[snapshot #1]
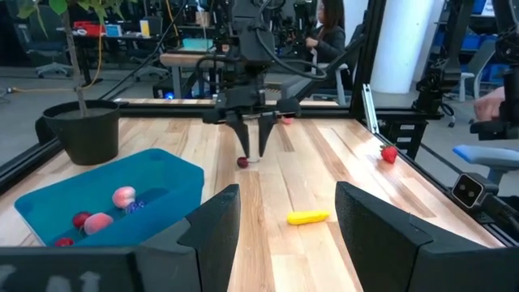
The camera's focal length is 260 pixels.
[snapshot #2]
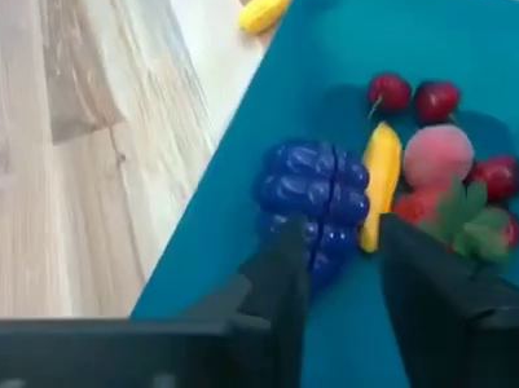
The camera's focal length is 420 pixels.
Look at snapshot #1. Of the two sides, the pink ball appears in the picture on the left.
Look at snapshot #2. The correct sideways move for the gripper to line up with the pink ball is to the right.
